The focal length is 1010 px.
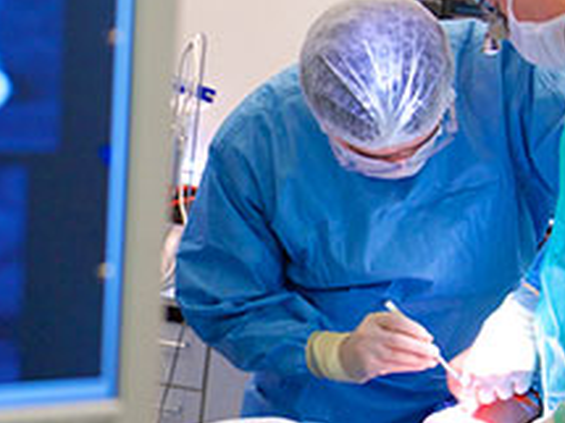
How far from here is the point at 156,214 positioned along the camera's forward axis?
2.14ft

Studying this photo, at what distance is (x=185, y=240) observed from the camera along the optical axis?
174 centimetres

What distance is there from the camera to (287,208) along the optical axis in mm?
1663

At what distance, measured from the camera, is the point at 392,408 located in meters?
1.77

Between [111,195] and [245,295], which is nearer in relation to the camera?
[111,195]

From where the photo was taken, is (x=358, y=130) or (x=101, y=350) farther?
(x=358, y=130)

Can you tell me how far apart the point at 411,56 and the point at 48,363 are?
99 cm

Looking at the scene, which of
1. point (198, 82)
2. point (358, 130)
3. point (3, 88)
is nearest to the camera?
point (3, 88)

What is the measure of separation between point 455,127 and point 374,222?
195 millimetres

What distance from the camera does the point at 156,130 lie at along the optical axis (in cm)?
64

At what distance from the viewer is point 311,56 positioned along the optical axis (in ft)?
5.05

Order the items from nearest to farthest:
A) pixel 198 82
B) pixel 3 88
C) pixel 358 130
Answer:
pixel 3 88 → pixel 358 130 → pixel 198 82

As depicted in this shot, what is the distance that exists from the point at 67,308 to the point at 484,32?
4.22 feet

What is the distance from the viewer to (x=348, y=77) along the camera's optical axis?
150 centimetres

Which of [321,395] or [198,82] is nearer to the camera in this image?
[321,395]

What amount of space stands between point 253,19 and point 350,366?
1.94 metres

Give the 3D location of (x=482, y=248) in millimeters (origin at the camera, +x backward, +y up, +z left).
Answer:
(-1701, -58, -316)

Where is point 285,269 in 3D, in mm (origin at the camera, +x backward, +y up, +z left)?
(-1761, -99, -2)

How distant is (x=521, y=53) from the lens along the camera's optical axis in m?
1.58

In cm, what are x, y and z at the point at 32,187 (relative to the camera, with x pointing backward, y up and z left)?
(-62, 1, 16)

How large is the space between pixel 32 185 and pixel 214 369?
2221 mm

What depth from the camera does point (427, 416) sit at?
1.78m

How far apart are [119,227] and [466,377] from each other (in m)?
1.08
